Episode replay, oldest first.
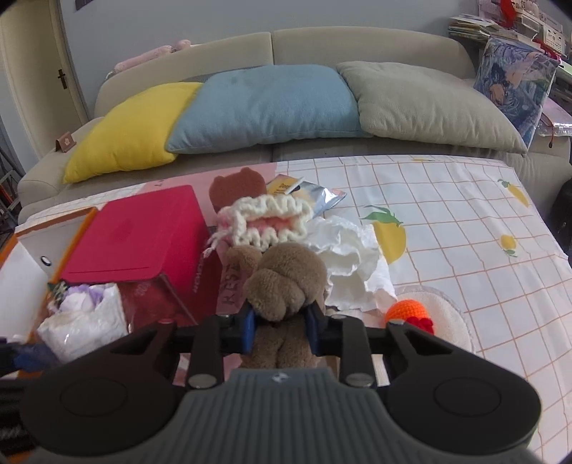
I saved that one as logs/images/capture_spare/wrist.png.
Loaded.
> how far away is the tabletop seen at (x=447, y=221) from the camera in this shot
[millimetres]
approximately 331 millimeters
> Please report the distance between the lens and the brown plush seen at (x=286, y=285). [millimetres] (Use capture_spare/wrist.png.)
approximately 113 millimeters
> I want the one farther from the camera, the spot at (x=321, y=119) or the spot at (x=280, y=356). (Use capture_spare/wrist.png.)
the spot at (x=321, y=119)
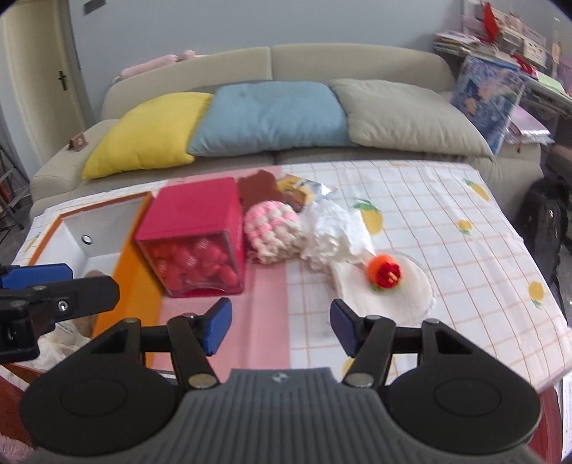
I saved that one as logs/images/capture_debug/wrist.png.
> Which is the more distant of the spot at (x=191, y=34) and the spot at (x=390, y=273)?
the spot at (x=191, y=34)
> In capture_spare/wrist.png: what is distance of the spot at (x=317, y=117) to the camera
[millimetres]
approximately 491 millimeters
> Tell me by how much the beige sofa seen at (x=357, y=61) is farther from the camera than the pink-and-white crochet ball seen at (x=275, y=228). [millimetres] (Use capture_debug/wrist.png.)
approximately 661 millimeters
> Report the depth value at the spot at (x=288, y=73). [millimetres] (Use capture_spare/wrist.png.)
approximately 576 millimeters
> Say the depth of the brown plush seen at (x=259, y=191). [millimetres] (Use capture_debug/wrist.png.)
approximately 460 millimeters
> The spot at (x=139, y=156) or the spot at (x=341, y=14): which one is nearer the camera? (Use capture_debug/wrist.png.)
the spot at (x=139, y=156)
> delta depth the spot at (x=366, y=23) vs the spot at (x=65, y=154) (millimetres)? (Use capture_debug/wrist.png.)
approximately 208 millimeters
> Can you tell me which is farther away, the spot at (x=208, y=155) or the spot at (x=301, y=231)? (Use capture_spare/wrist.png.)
the spot at (x=208, y=155)
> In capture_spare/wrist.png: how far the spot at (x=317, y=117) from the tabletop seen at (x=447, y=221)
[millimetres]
approximately 317 millimeters
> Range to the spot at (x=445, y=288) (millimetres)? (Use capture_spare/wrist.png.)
approximately 259 millimeters
